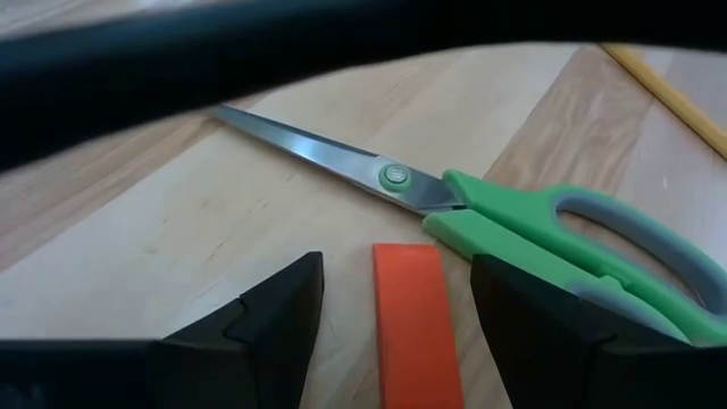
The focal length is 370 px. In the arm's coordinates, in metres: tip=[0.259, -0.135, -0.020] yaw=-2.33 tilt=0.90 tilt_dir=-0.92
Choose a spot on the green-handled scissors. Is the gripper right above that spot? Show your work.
Green-handled scissors: pixel (534, 228)
Spot straight below the gripper: (400, 272)
Error right in the image ≈ 0.041 m
Error up in the image ≈ 0.012 m
Image right, in the arm's axes = (cos(yaw), sin(yaw)) = (cos(-2.33), sin(-2.33)) = (-0.688, -0.725)
Image up, in the arm's axes = (-sin(yaw), cos(yaw)) = (0.725, -0.688)
Move = error right × image right + error up × image up = 0.041 × (-0.688, -0.725) + 0.012 × (0.725, -0.688) = (-0.020, -0.038) m
Target = tip + move = (0.259, -0.135) + (-0.020, -0.038) = (0.239, -0.173) m
Distance to move = √((-0.020)² + (-0.038)²) = 0.043 m
Lined up (within 0.02 m)? 0.043 ≥ 0.02, so no
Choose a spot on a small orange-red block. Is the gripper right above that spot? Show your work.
Small orange-red block: pixel (415, 324)
Spot straight below the gripper: (400, 272)
Error right in the image ≈ 0.001 m
Error up in the image ≈ -0.017 m
Image right, in the arm's axes = (cos(yaw), sin(yaw)) = (cos(-2.33), sin(-2.33)) = (-0.688, -0.725)
Image up, in the arm's axes = (-sin(yaw), cos(yaw)) = (0.725, -0.688)
Move = error right × image right + error up × image up = 0.001 × (-0.688, -0.725) + (-0.017) × (0.725, -0.688) = (-0.013, 0.011) m
Target = tip + move = (0.259, -0.135) + (-0.013, 0.011) = (0.246, -0.124) m
Distance to move = √((-0.013)² + 0.011²) = 0.017 m
Lined up (within 0.02 m)? 0.017 < 0.02, so yes
